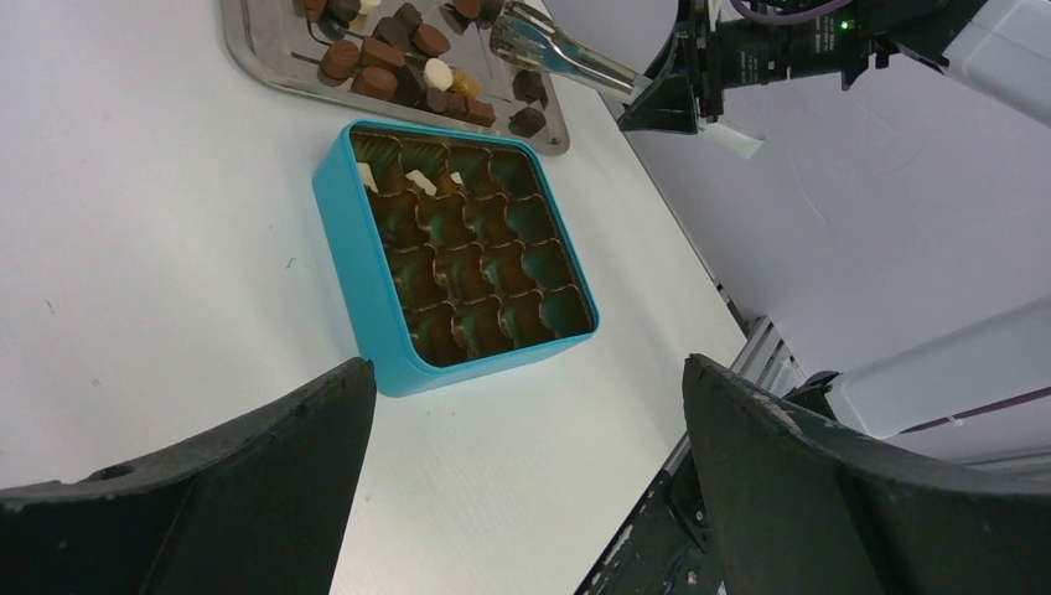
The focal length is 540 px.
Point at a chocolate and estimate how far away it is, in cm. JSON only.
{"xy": [341, 56], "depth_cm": 42.9}
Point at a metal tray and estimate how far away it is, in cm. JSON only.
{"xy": [275, 42], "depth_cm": 41.0}
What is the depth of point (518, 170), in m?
0.472
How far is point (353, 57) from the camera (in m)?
0.435
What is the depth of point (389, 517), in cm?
32.9
